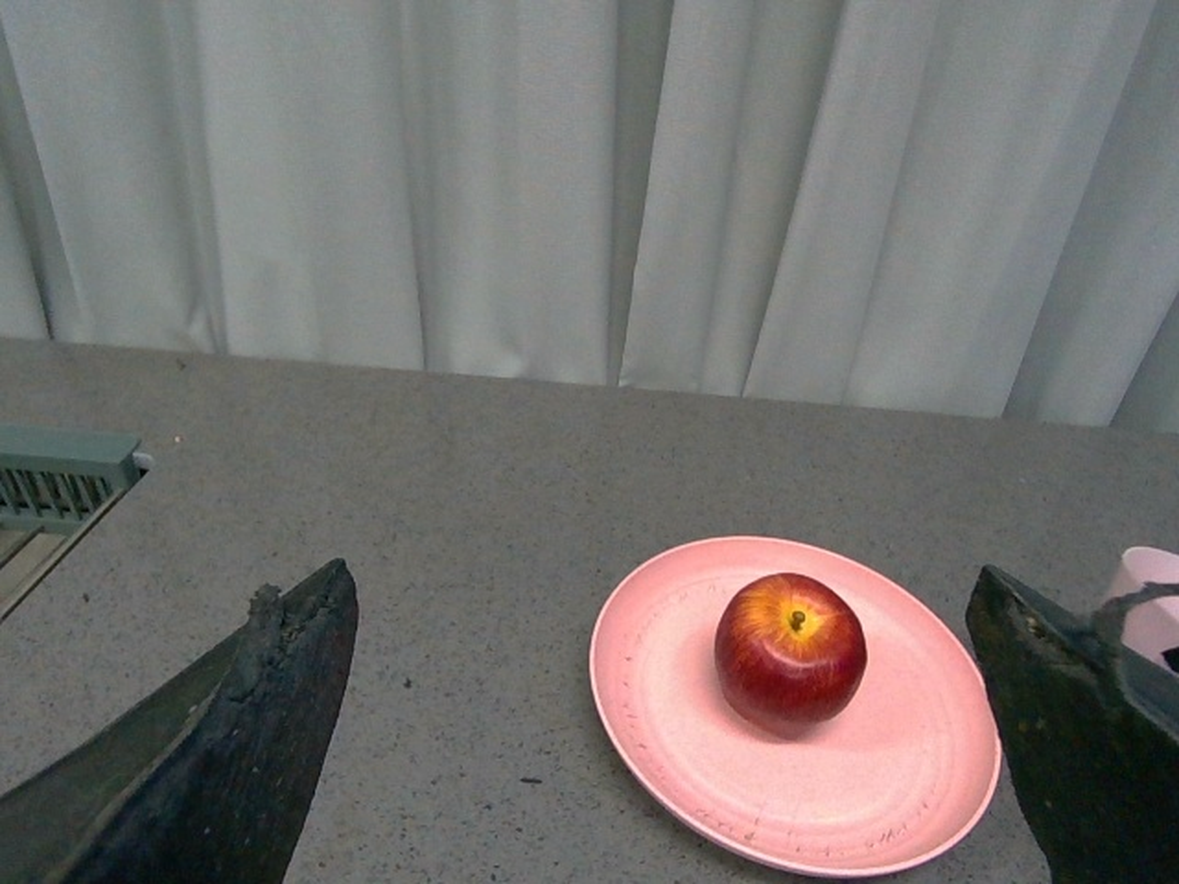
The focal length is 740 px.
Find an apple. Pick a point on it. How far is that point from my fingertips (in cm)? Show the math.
Where the fingertips would meet: at (663, 586), depth ≈ 10.2 cm
Apple: at (793, 652), depth ≈ 37.2 cm
Ahead = object depth - fingertip depth = 37.2 - 10.2 = 27.0 cm
Right of the fingertips ≈ 9.3 cm
Down from the fingertips ≈ 8.3 cm
Total distance = √(ahead² + right² + down²) = √(27.0² + 9.3² + 8.3²) = 29.7 cm
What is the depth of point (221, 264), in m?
0.714
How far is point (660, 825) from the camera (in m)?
0.365
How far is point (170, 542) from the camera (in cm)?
52.2
